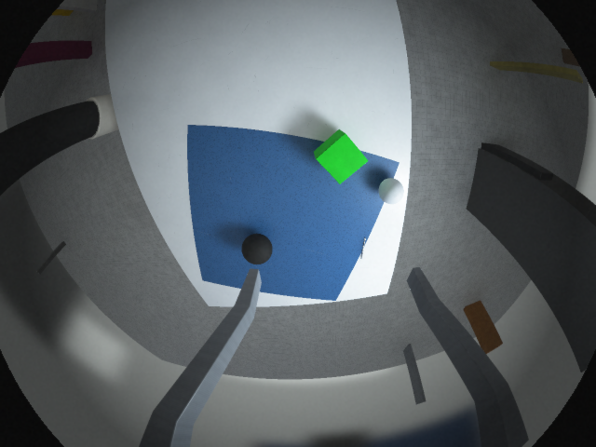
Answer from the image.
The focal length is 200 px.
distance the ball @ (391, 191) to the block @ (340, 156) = 9.9 cm
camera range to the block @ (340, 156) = 24.9 cm
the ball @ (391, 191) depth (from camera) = 28.0 cm
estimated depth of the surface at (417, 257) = 140.6 cm
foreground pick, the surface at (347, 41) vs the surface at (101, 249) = The surface at (347, 41)
